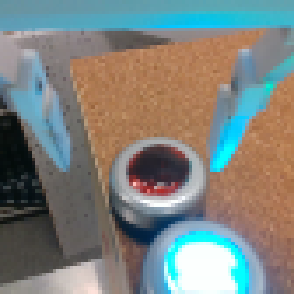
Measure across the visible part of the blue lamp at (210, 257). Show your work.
True span ≈ 5.9 cm
Edges: (148, 257), (257, 257)
Span in the image = 257 − 148 = 109 px
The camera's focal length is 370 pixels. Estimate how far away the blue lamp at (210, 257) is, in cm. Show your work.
Distance from the camera = focal length × true span / span in the image = 370 × 5.9 / 109 = 20.0 cm
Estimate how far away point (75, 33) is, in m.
0.97
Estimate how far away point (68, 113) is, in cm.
110.8
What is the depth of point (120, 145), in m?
0.31
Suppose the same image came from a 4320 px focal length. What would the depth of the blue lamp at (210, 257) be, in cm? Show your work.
Distance from the camera = focal length × true span / span in the image = 4320 × 5.9 / 109 = 233.8 cm
